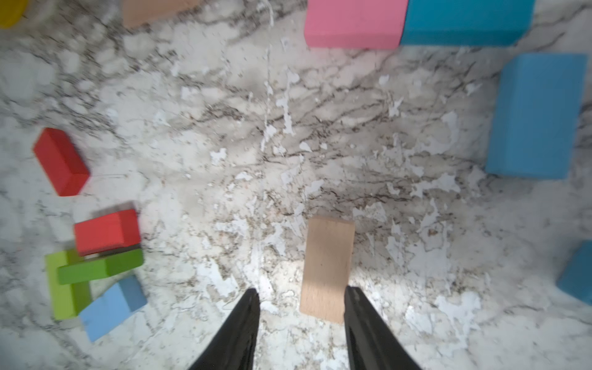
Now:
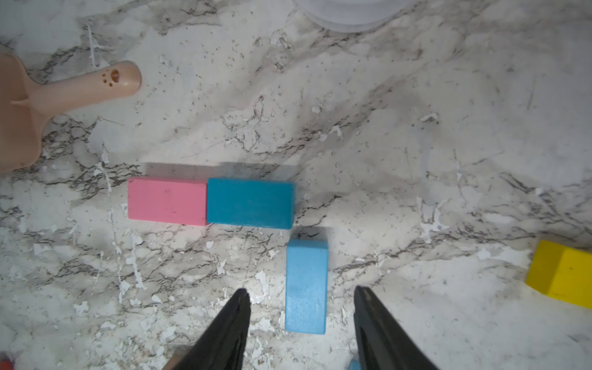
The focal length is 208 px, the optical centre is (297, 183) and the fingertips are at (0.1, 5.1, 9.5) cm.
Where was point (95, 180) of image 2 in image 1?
[257, 14]
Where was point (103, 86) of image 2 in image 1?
out of view
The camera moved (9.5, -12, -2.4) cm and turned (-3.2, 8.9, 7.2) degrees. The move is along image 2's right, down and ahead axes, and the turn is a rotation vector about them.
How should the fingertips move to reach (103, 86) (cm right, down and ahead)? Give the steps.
Match in image 1: out of view, so can't triangulate
Depth by eye ≈ 15.2 cm
Right of the camera ≈ -14.3 cm
Down from the camera ≈ -6.7 cm
From the fingertips = (right, down, depth) - fingertips = (-14.3, -6.7, 15.2) - (0.1, 5.1, 9.5) = (-14.4, -11.8, 5.7) cm
Between the fingers? no
